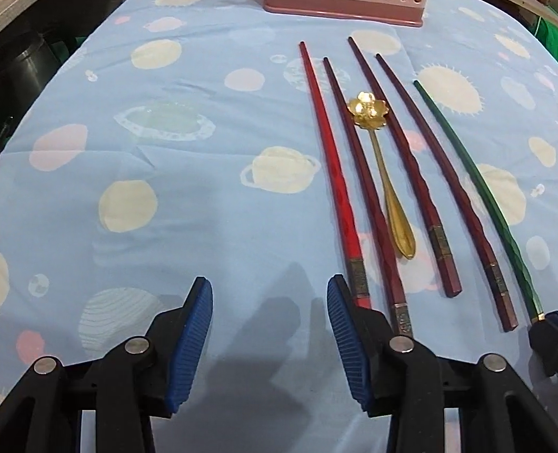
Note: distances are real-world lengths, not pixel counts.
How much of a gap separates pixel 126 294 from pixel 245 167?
9.4 cm

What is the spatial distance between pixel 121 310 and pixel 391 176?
0.537 ft

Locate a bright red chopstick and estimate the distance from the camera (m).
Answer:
(334, 177), 0.178 m

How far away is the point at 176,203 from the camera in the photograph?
0.544 feet

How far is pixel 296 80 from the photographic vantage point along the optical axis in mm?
222

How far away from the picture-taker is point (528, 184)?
18.8cm

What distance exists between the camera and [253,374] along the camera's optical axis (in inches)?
5.04

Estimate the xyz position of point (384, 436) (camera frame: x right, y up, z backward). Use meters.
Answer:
(0.046, -0.093, -0.115)

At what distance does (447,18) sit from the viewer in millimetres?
321

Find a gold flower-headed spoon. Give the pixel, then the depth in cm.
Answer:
[384, 167], 18.6 cm

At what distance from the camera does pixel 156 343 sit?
8.1 cm

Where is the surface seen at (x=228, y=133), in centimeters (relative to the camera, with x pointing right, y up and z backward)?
(-3.1, 5.7, -19.2)

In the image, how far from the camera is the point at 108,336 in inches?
5.08

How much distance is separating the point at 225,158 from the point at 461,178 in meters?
0.15

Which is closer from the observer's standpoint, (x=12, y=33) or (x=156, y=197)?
(x=156, y=197)

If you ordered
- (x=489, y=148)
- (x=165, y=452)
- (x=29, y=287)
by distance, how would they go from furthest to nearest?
1. (x=489, y=148)
2. (x=29, y=287)
3. (x=165, y=452)

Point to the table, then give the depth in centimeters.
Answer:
(161, 199), 16.6 centimeters

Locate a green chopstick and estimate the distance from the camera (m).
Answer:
[488,195], 0.179 m

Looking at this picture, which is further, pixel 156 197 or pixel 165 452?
pixel 156 197

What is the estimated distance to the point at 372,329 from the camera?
0.09 m

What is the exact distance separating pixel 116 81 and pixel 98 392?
0.24 m
